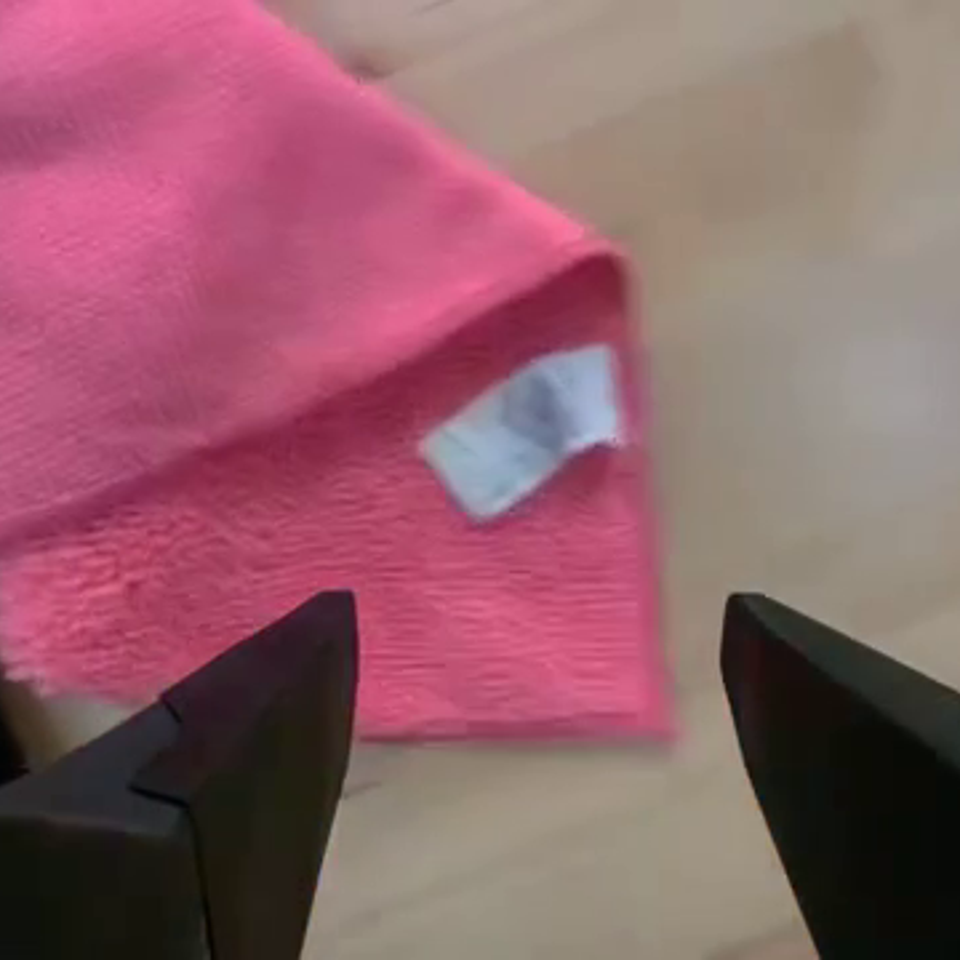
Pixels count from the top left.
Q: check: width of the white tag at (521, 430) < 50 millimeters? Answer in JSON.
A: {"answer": true}
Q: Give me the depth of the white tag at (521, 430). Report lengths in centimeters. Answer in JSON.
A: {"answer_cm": 16.3}
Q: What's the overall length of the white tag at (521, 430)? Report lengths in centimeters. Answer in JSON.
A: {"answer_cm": 3.8}
